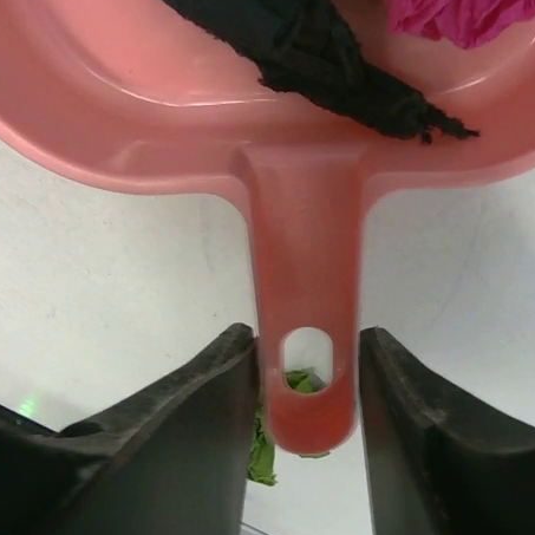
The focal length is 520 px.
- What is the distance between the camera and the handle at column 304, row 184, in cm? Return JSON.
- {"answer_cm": 10.9}
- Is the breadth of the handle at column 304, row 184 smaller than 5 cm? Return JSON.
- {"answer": true}
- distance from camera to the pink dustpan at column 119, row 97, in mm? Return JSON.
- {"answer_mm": 122}
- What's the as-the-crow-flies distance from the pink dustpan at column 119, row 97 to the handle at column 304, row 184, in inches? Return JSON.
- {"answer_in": 2.0}
